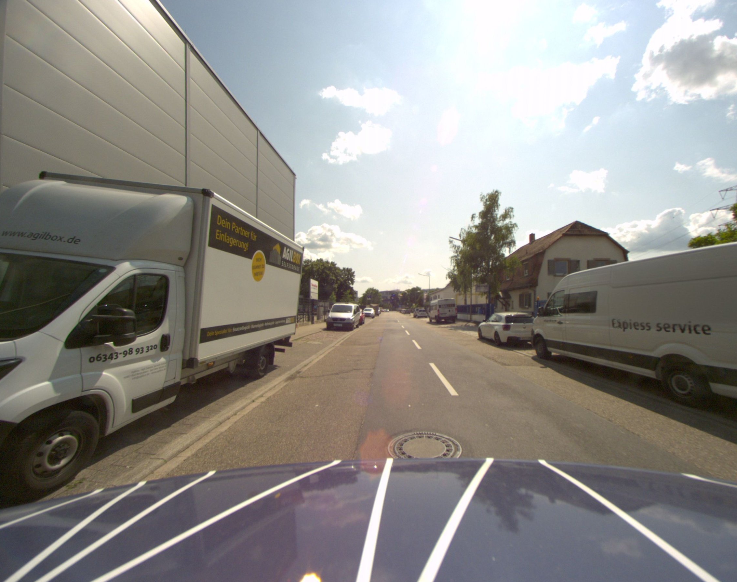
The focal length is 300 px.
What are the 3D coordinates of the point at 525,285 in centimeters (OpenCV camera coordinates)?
(1471, -42, 2659)

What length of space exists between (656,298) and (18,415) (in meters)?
8.15

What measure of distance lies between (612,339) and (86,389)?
8189 mm

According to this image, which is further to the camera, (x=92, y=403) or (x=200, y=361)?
(x=200, y=361)

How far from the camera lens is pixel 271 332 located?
665 cm

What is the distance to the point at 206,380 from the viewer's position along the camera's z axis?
5210 mm

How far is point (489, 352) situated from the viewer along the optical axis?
11.0 m

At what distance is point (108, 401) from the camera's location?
306 cm

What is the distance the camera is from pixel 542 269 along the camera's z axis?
84.0 feet

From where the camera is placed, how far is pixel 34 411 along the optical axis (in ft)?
8.08

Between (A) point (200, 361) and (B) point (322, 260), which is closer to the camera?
(A) point (200, 361)

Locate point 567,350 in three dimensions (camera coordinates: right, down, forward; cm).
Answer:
(526, 155, 732)

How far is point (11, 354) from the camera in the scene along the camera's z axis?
8.07 feet

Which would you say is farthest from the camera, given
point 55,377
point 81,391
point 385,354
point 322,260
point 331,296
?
point 322,260

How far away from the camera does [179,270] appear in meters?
4.05

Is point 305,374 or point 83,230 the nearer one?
point 83,230

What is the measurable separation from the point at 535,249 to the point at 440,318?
472 inches

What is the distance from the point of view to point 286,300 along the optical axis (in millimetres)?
7391

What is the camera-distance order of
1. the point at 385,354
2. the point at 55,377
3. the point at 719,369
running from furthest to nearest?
the point at 385,354 → the point at 719,369 → the point at 55,377

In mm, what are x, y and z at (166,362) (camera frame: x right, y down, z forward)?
(-2472, 893, 3809)

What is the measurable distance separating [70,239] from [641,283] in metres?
8.41

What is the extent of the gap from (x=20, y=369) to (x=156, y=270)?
151 centimetres

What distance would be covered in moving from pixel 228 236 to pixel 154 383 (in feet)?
7.35
